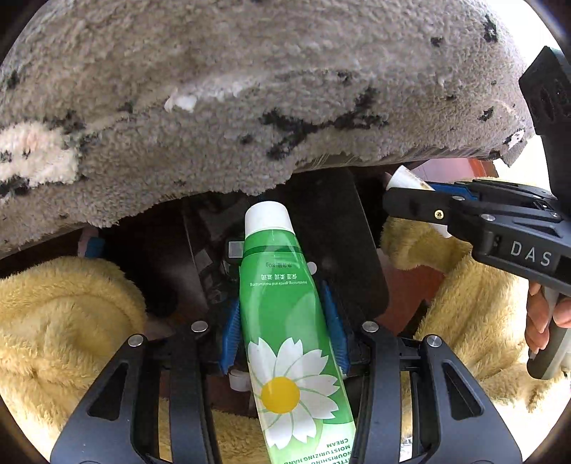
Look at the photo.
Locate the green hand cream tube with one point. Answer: (286, 303)
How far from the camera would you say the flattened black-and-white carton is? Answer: Not in frame.
